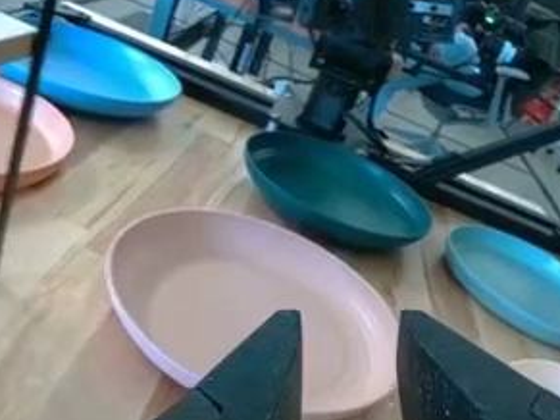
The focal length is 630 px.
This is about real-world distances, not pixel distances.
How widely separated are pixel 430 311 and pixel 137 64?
1.367ft

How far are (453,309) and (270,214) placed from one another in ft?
0.593

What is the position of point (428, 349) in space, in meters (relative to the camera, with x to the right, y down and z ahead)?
(0.021, 0.020, 0.087)

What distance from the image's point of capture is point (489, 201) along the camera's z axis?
0.792 m

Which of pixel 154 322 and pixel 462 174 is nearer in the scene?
pixel 154 322

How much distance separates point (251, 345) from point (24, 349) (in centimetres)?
26.7

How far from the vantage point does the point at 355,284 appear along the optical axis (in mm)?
464

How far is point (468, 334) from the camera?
0.504m

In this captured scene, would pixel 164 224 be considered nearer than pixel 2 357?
No

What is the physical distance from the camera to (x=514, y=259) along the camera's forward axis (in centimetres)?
68.2

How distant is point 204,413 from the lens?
0.067 m

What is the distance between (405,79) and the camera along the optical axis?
0.728 meters

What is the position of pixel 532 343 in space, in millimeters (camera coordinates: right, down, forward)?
(219, 116, 530)

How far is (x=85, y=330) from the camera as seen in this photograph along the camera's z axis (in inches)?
13.65

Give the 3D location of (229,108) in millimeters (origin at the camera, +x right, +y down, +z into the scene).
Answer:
(-60, -122, 766)

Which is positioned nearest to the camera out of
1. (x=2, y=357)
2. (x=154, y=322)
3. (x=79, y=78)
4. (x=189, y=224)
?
(x=2, y=357)

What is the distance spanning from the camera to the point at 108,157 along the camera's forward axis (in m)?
0.543

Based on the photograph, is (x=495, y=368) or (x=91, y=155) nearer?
(x=495, y=368)

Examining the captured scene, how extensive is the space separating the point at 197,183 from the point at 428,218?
0.230m

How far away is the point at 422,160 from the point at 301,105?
0.173 metres

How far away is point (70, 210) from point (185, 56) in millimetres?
454

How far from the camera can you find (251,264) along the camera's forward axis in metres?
0.473

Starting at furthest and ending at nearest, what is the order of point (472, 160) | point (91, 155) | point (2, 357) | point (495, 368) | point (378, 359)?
point (472, 160) > point (91, 155) > point (378, 359) > point (2, 357) > point (495, 368)
